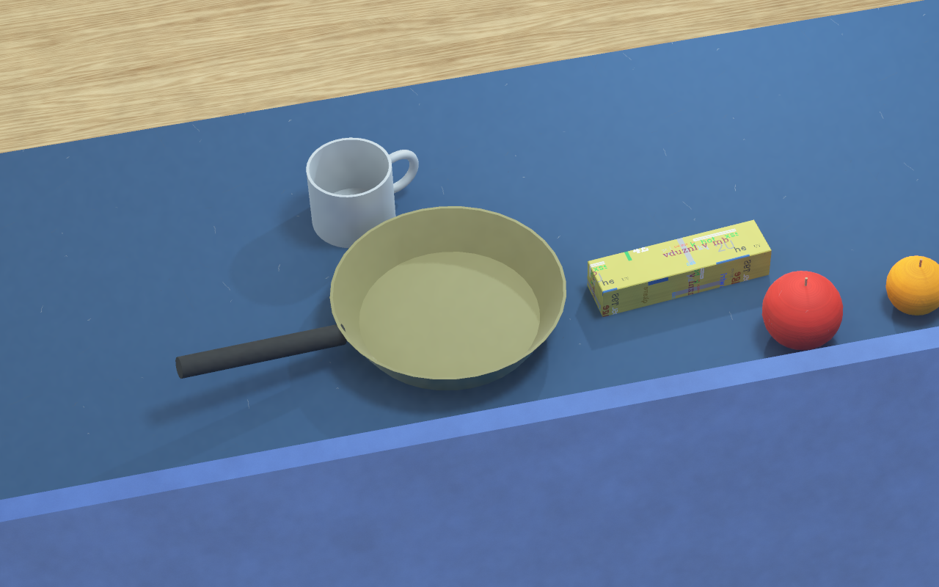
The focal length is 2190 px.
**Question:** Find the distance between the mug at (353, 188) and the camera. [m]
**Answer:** 2.38 m

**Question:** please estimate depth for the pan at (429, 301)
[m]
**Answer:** 2.27 m

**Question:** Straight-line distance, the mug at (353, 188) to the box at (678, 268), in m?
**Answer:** 0.38 m

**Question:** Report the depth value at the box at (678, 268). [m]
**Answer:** 2.24 m

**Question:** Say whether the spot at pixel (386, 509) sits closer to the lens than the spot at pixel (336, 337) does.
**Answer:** yes

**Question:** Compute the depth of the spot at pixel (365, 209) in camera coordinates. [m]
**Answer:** 2.29 m

